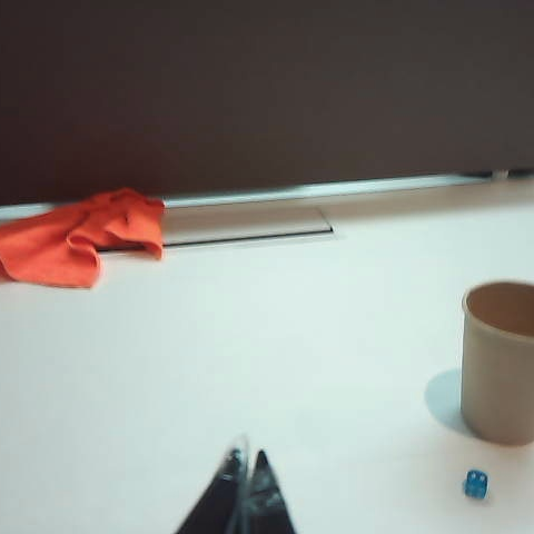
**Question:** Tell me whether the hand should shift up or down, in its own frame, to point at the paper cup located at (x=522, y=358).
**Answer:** down

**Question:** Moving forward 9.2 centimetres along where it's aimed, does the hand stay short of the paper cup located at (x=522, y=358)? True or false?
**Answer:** true

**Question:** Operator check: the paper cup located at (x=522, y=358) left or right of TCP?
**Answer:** right

